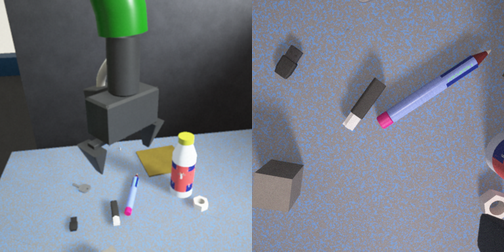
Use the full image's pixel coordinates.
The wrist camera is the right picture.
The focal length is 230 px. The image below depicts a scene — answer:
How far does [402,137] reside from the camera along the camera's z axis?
0.784 feet

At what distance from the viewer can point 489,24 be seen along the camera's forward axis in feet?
0.71

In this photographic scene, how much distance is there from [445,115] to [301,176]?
0.16 metres

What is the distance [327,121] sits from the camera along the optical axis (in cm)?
23.5

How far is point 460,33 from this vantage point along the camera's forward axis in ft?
0.71

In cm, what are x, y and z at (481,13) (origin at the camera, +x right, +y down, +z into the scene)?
(9.4, -10.2, 21.4)

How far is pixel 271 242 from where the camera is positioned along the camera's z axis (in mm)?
265

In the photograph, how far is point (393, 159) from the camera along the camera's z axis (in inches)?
9.61

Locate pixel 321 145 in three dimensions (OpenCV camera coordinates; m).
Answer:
(-0.058, 0.020, 0.240)

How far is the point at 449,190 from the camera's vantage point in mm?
252

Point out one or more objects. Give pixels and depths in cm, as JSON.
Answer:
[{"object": "cube", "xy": [277, 185], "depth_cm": 21.3}, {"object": "nut", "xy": [499, 208], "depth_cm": 25.0}, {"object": "marker", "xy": [431, 89], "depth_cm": 21.5}, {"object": "plug", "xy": [364, 103], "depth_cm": 21.7}]

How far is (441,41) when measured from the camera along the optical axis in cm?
21.9

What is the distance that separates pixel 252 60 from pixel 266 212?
0.16 m

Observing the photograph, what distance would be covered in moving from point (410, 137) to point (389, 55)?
84 millimetres

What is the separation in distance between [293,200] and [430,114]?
160 mm
